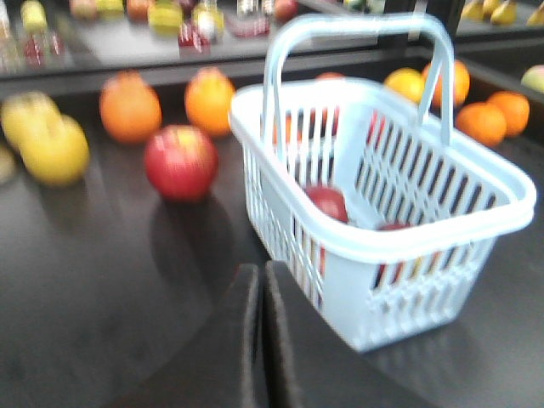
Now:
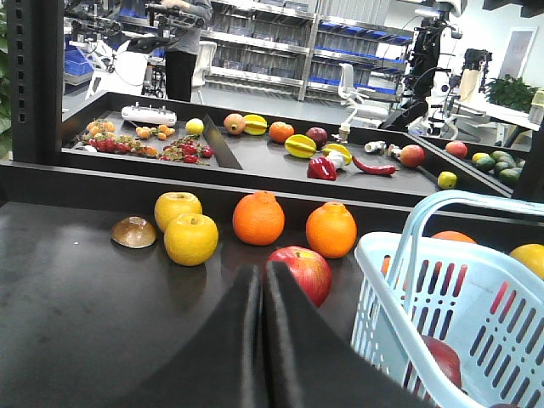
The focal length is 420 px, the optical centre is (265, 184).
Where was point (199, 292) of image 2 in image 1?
[82, 206]
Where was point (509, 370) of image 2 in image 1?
[387, 191]
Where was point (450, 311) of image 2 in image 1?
[332, 154]
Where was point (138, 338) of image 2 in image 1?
[22, 272]
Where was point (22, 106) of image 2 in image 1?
out of view
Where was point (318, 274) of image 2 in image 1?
[201, 153]
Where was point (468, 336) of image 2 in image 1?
[351, 171]
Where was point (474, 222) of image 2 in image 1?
[349, 62]
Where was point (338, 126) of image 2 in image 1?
out of view
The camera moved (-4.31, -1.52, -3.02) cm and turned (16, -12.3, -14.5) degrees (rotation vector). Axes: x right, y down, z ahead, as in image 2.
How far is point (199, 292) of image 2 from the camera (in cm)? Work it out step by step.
In image 1: (82, 206)
Lens distortion: small
With the camera's turn undone = (82, 206) rotated by (-16, 12.3, 14.5) degrees = (162, 287)
Parallax in x = 162 - 199 = -37 px
Pixels from centre = 162 - 265 = -103 px
Depth = (focal length · move right - pixels from centre · move ahead) / parallax = (420 · (-4.31) - (-103) · (-3.02)) / (-37) = (-1810.2 - 311.06) / (-37) = -2121.26 / (-37) = 57.3 cm
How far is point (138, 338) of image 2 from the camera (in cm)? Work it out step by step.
In image 1: (22, 272)
Lens distortion: small
With the camera's turn undone = (22, 272) rotated by (-16, 12.3, 14.5) degrees = (89, 334)
Parallax in x = 89 - 138 = -49 px
Pixels from centre = 89 - 265 = -176 px
Depth = (focal length · move right - pixels from centre · move ahead) / parallax = (420 · (-4.31) - (-176) · (-3.02)) / (-49) = (-1810.2 - 531.52) / (-49) = -2341.72 / (-49) = 47.8 cm
